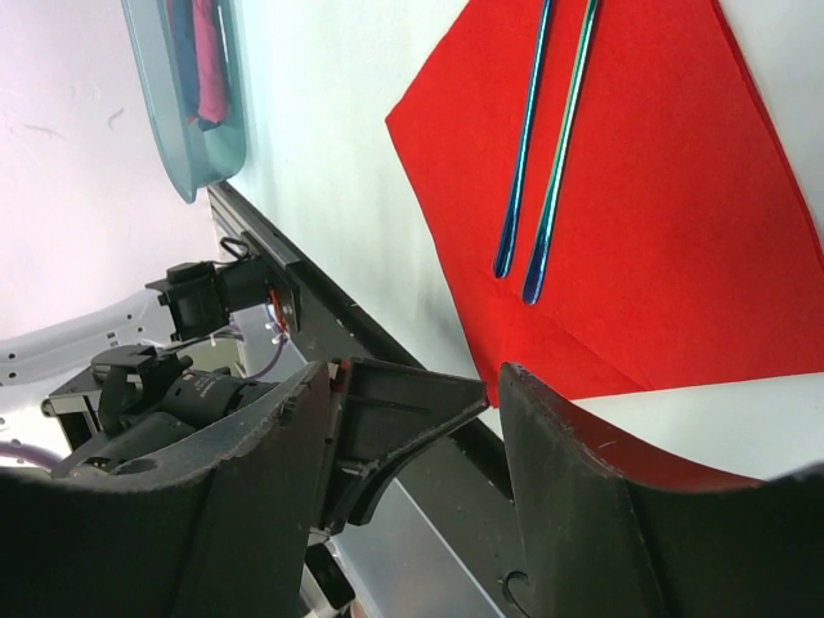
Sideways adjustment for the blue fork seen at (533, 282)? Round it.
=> 6 cm to the right.
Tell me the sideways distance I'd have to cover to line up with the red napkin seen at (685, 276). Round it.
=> 10 cm to the right.
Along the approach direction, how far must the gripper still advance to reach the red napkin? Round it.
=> 5 cm.
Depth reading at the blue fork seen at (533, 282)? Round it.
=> 26 cm.
